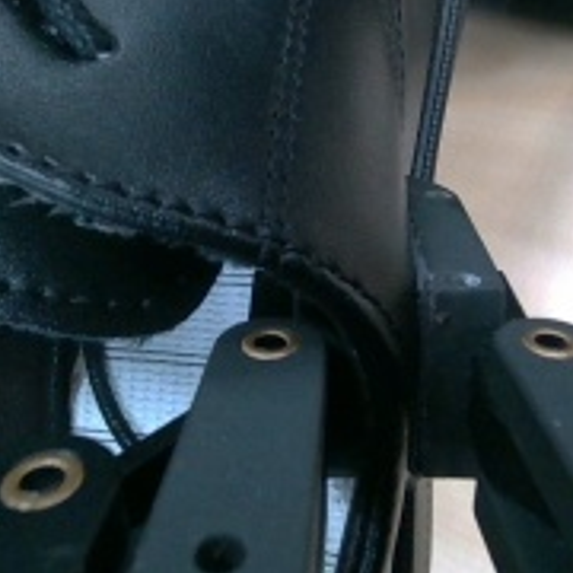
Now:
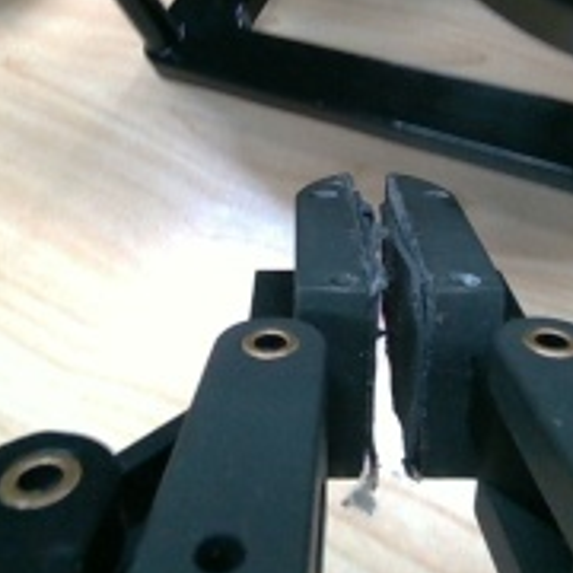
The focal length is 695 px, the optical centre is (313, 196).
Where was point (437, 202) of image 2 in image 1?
on the gripper
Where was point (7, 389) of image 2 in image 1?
hidden
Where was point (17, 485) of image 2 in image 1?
on the gripper
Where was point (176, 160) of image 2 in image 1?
hidden
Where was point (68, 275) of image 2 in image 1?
hidden
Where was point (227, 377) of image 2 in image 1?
on the gripper
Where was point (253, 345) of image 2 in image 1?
on the gripper
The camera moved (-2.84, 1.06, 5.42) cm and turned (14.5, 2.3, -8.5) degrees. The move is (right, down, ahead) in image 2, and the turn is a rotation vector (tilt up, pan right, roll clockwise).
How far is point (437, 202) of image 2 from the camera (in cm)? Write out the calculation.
Same point in image 1: it moves with the camera, so can't triangulate
Estimated depth ~ 10.2 cm
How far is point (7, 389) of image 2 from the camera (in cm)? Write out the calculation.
Same point in image 1: hidden, so can't triangulate
Estimated depth ~ 26.6 cm
